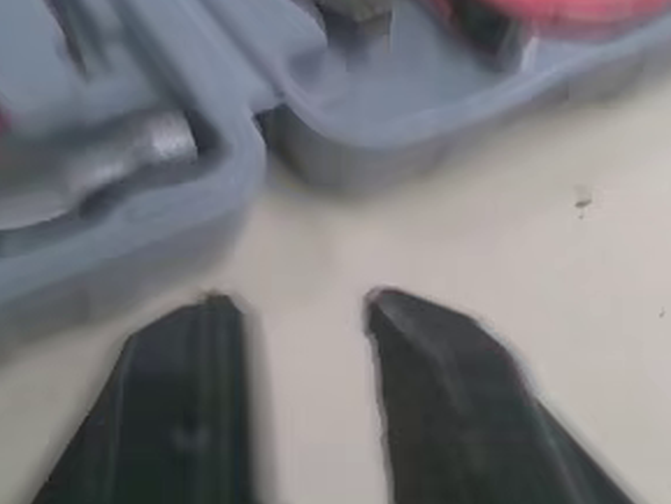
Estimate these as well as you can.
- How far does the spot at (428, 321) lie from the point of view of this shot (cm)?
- 8.8 centimetres
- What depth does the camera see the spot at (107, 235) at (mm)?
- 150 millimetres
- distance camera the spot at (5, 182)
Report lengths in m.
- 0.157 metres
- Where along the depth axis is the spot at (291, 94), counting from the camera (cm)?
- 17.6 centimetres
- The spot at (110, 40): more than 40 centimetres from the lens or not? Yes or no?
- no
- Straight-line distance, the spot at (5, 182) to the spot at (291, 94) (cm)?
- 5.6 centimetres
